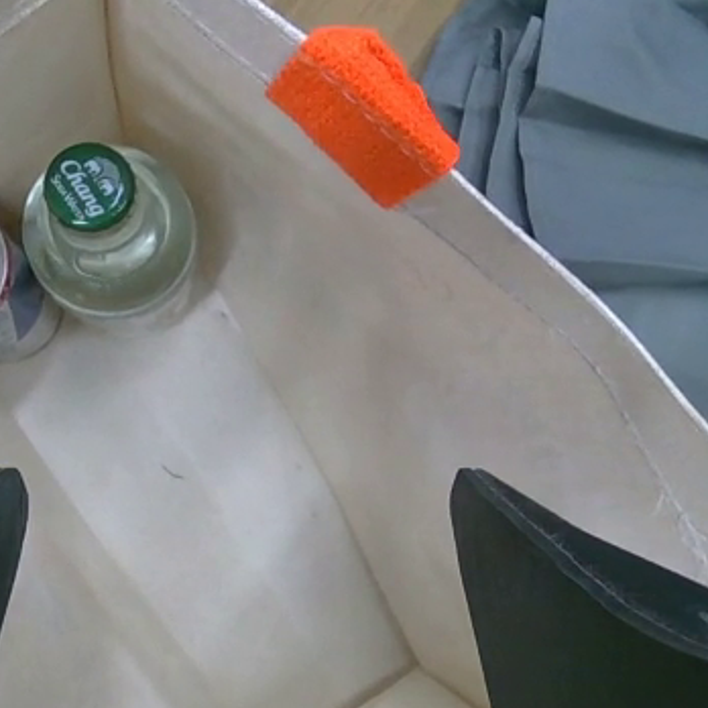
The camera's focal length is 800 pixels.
Suppose a toy car drives from the green-capped Chang bottle @ <108, 212> straight to the photo's left side. Does it have to cross the middle of the photo?

No

Pushing the green-capped Chang bottle @ <108, 212> from its right side in the image, would it travel toward the edge or the middle of the photo?

The edge

